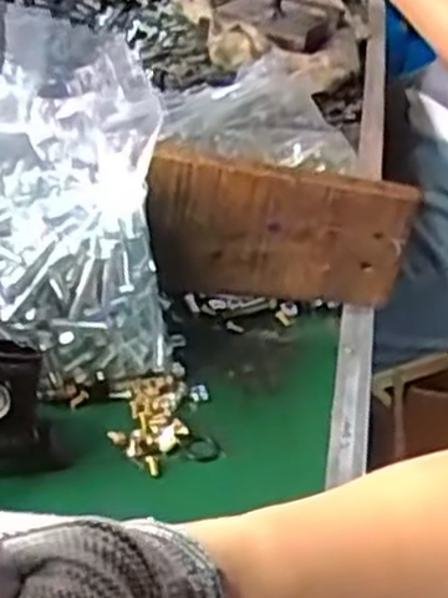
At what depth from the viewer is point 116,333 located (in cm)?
47.8

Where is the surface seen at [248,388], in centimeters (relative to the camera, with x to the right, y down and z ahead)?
(1.3, 5.0, 51.5)

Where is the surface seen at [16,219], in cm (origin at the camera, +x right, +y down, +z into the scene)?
(-10.2, -3.9, 45.3)

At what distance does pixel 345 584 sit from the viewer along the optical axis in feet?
0.842

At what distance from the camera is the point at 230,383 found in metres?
0.515

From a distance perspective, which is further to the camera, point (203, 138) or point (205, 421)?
point (203, 138)

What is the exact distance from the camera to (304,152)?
722mm

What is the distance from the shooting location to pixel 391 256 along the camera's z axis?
54.2 centimetres

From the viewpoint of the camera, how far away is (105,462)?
45.0 cm

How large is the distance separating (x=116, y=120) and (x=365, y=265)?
0.165 metres

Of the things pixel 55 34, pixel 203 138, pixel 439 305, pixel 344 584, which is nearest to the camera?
pixel 344 584

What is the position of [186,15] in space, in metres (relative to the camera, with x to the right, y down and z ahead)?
(-0.044, -0.299, 1.040)

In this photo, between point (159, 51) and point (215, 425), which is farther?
point (159, 51)

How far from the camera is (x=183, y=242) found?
55.7 cm

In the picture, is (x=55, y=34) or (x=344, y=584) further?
(x=55, y=34)

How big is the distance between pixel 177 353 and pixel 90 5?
2.119ft

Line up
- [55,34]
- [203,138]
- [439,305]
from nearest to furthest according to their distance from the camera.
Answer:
1. [55,34]
2. [203,138]
3. [439,305]

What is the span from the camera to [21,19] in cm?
51.6

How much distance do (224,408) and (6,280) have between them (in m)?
0.139

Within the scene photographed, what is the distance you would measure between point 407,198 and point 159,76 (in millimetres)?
400

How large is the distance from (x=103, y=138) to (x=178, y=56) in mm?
480

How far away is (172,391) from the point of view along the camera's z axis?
0.497 m

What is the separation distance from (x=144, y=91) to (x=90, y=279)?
4.44 inches
